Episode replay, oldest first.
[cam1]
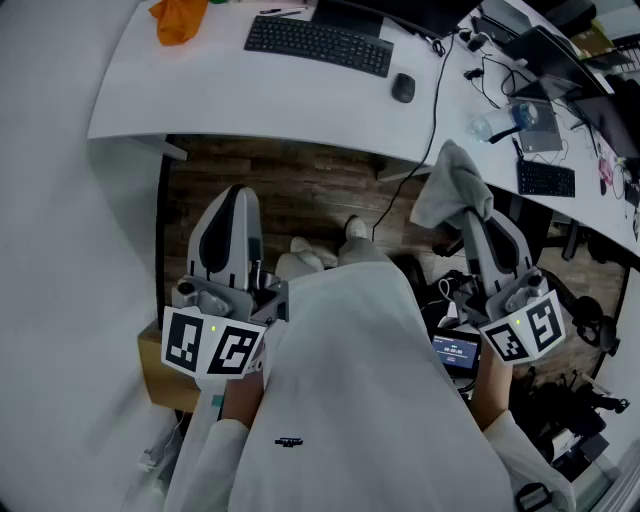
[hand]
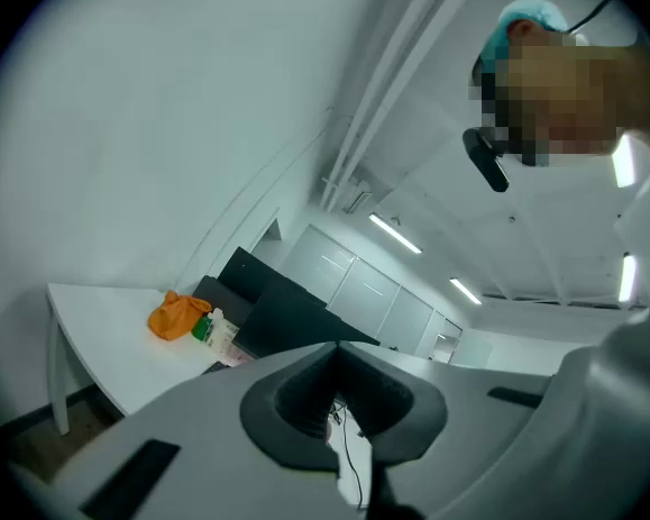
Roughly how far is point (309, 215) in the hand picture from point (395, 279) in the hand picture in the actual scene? 2.33 meters
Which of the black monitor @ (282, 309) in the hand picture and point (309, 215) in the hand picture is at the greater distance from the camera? point (309, 215) in the hand picture
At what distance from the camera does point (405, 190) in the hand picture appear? 2.60 meters
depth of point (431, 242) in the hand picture 3.57 meters
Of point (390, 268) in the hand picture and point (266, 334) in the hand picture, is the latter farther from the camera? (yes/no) no
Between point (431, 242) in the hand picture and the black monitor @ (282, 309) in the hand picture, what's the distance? 4.00 meters
